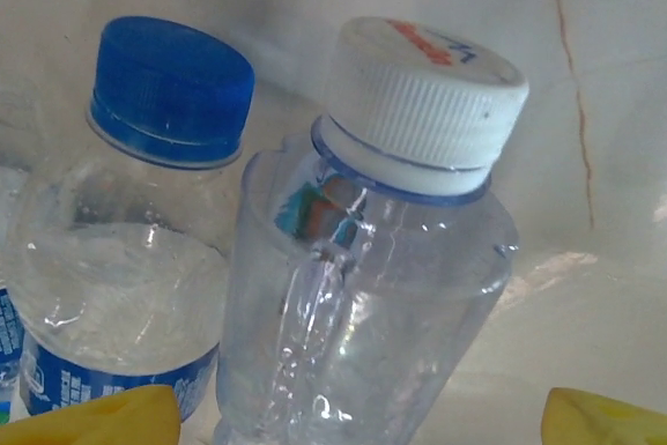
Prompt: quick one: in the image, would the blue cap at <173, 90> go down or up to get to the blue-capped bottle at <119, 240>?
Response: Down.

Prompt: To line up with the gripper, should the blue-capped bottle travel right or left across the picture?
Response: Right.

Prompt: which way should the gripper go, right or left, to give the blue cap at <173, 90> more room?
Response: Right.

